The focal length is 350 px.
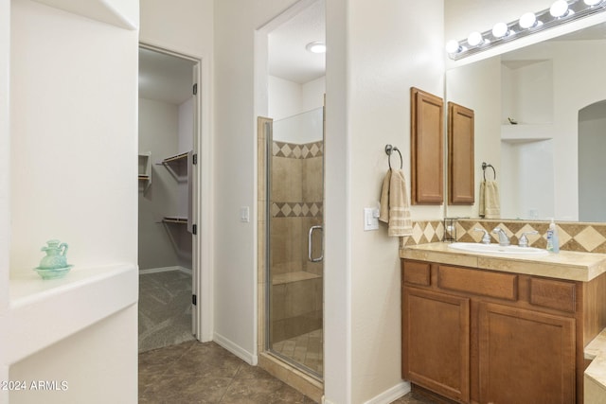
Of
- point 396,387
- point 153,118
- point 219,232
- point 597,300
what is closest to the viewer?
point 597,300

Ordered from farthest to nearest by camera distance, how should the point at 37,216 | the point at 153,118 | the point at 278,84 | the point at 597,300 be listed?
the point at 153,118 → the point at 278,84 → the point at 597,300 → the point at 37,216

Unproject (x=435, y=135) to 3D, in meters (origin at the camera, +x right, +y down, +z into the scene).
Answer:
(0.93, -0.47, 2.49)

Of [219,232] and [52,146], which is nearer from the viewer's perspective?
[52,146]

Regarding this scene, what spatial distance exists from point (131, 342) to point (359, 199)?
128 centimetres

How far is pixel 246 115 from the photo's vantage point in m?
2.71

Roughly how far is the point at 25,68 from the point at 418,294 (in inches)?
84.1

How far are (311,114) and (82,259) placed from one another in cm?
170

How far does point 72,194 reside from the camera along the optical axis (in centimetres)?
126

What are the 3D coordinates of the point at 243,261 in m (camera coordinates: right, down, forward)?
(-0.46, 0.46, 2.73)

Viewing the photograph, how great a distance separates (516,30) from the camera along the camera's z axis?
2.33 m

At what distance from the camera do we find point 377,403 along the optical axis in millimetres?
2043

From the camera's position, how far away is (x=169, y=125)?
20.2 ft

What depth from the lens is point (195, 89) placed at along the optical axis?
3.09 m

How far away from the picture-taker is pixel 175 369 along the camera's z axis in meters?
2.52

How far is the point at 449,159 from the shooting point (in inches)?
103

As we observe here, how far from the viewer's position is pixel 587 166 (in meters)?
2.04

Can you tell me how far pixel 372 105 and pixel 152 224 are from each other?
4975 mm

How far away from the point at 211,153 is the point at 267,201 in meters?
0.79

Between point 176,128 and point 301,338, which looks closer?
point 301,338

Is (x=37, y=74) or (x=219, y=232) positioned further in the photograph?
(x=219, y=232)

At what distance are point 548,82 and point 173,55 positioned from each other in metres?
2.74

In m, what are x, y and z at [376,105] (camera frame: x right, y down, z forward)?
(0.43, -0.57, 2.07)
